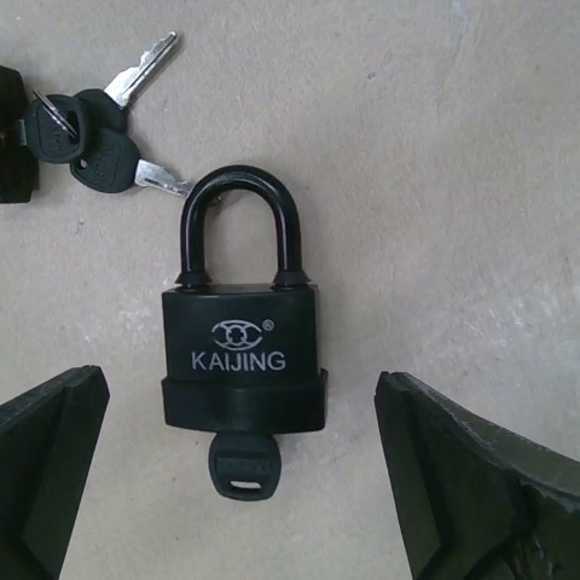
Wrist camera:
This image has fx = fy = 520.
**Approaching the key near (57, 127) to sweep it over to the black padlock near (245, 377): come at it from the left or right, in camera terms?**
left

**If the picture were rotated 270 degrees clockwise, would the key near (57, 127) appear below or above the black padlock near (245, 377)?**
below

